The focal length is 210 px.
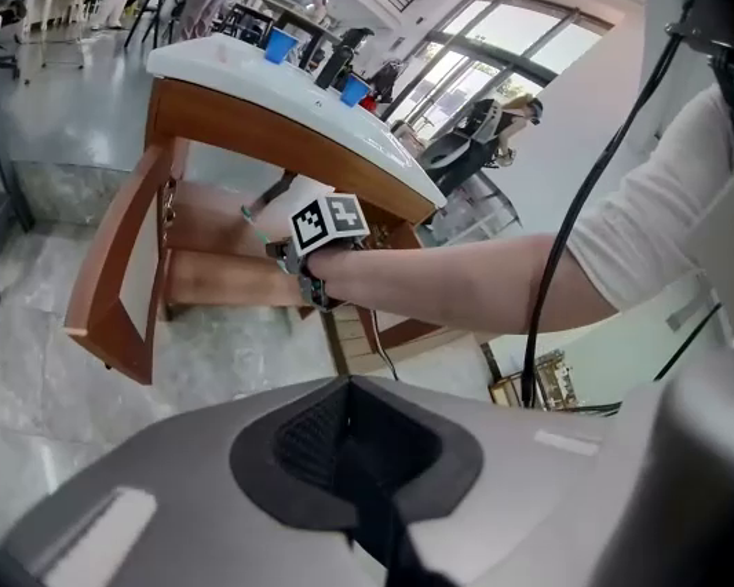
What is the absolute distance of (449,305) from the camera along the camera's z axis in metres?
0.212

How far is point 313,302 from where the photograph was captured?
1.000ft

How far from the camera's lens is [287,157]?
25.0cm

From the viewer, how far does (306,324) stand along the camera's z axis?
0.972 metres

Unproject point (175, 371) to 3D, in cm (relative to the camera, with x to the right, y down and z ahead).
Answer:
(-63.6, 27.9, 52.3)

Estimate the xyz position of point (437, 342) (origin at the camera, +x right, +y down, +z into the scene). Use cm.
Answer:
(51.2, 35.9, 147.7)

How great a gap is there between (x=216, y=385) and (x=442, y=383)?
1403 mm

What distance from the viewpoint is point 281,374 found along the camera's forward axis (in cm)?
79.0

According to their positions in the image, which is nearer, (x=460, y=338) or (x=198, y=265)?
(x=198, y=265)

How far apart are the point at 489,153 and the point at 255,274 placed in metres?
1.969

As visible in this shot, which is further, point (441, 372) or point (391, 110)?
point (391, 110)

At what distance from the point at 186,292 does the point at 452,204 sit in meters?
2.133

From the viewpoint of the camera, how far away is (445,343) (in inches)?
67.05

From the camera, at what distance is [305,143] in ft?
0.797

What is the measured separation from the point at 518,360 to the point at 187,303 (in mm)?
2634

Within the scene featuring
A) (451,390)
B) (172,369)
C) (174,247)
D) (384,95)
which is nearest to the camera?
(174,247)

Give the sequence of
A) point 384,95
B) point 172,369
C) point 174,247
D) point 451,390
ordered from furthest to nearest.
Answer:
1. point 384,95
2. point 451,390
3. point 172,369
4. point 174,247

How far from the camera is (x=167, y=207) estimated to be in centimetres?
24.4

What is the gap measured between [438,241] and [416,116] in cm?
285.9

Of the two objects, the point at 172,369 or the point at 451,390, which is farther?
the point at 451,390

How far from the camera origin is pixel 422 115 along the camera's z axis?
2.876 meters

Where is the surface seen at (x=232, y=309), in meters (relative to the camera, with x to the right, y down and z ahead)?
(-0.546, 0.073, 0.749)

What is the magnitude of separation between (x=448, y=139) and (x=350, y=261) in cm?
183.7
